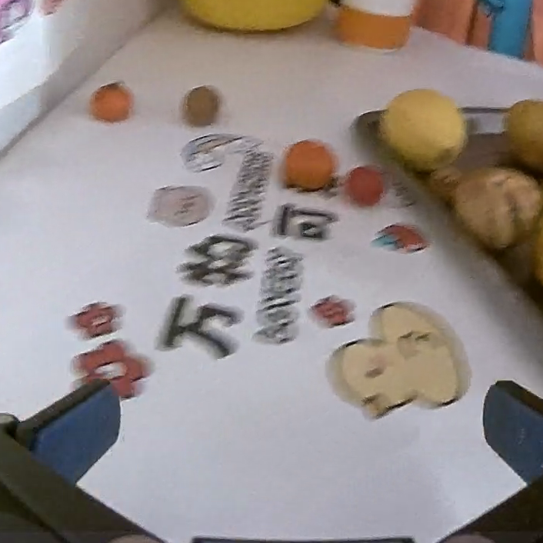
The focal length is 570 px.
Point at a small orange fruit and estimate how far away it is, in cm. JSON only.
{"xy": [111, 102], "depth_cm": 37.7}
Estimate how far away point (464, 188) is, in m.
0.316
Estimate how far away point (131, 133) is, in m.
0.377
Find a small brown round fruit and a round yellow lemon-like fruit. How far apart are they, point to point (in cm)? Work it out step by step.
Small brown round fruit: pixel (201, 106), depth ≈ 38.8 cm
Round yellow lemon-like fruit: pixel (422, 129), depth ≈ 35.8 cm
Difference across the image ≈ 15.0 cm
Depth difference = 38.8 - 35.8 = 3.0 cm
Straight-line distance = √(difference across the image² + depth difference²) = √(15.0² + 3.0²) = 15.3 cm
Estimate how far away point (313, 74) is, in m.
0.503
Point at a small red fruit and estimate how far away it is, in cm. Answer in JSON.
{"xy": [364, 184], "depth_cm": 33.6}
